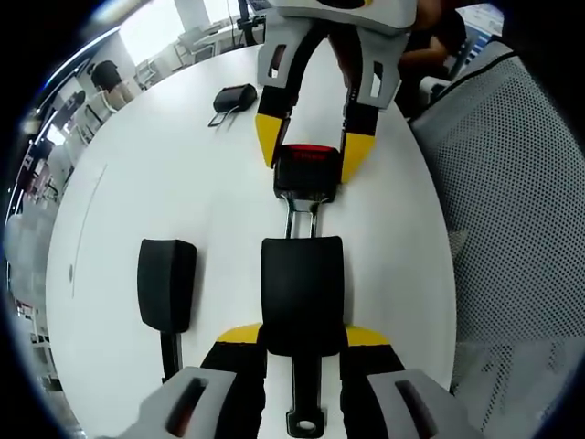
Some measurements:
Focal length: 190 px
What's the distance to the point at (430, 369) from the camera position? [cm] Round it.

Roughly 10 cm.

Please report the distance between the lens and the point at (260, 187). [cm] Round it.

It's about 16 cm away.

Okay, the point at (429, 187) versus the point at (439, 283): which one's closer to the camera?

The point at (439, 283) is closer to the camera.

Distance of the point at (429, 187) relative to the point at (430, 369)? [cm] Round it.

16 cm

Depth-wise, which is further back, the point at (421, 282) or the point at (457, 185)?

The point at (457, 185).

